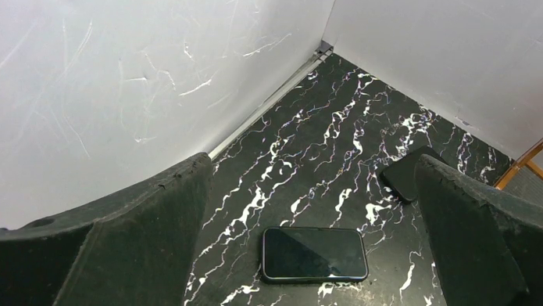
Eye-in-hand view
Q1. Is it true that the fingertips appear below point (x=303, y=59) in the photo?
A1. Yes.

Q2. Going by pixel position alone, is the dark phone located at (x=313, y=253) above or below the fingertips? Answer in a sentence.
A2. In the frame, the dark phone located at (x=313, y=253) is below the fingertips.

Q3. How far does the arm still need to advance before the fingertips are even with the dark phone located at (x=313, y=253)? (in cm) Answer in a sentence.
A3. Measured along the approach axis, the fingertips are short of the dark phone located at (x=313, y=253) by 7.6 centimetres.

